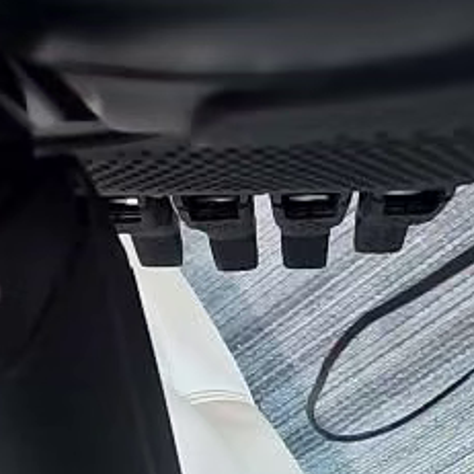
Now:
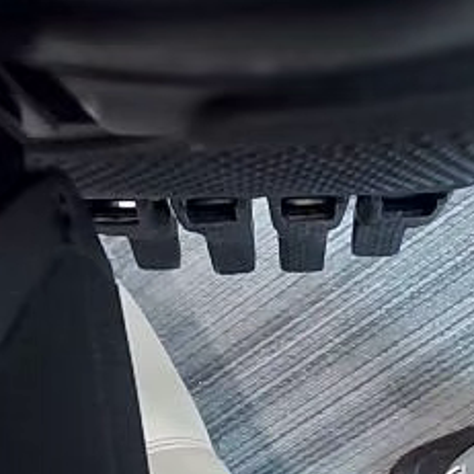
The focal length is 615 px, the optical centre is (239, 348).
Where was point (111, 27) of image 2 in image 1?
on the gripper
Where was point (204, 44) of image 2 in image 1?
on the gripper
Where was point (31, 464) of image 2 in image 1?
on the gripper
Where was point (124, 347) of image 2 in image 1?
on the gripper
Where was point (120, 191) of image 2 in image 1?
on the gripper
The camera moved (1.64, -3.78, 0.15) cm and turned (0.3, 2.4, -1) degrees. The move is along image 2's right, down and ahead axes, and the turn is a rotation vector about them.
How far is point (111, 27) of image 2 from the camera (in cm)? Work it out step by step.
In image 1: it moves with the camera, so can't triangulate
Depth ≈ 4.5 cm
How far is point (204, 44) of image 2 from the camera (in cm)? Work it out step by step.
In image 1: it moves with the camera, so can't triangulate
Depth ≈ 4.7 cm
